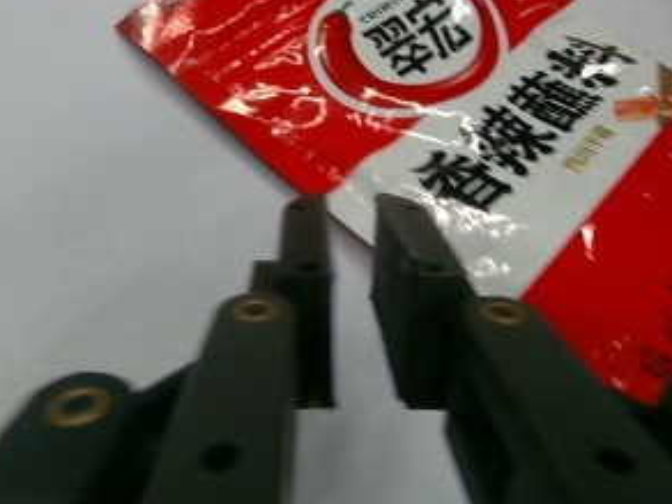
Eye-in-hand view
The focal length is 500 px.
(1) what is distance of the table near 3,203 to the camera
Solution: approx. 0.135 m
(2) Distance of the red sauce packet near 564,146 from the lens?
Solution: approx. 0.166 m
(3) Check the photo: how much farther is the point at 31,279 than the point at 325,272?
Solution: approx. 0.044 m
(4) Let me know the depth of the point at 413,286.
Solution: approx. 0.083 m
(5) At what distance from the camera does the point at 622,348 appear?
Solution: approx. 0.138 m
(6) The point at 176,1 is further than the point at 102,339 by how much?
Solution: approx. 0.057 m
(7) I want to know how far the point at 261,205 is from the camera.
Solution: approx. 0.149 m
